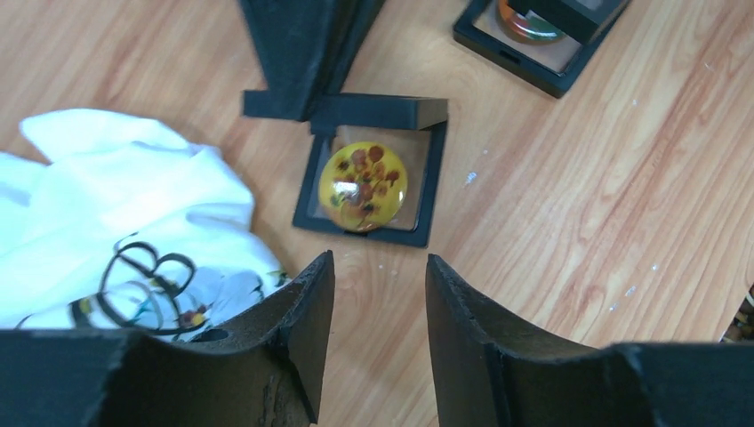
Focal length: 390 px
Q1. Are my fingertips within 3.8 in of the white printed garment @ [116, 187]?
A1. No

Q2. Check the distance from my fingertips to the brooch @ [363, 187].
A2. Around 44 mm

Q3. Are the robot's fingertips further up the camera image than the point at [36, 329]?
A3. Yes

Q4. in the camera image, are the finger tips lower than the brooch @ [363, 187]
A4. Yes

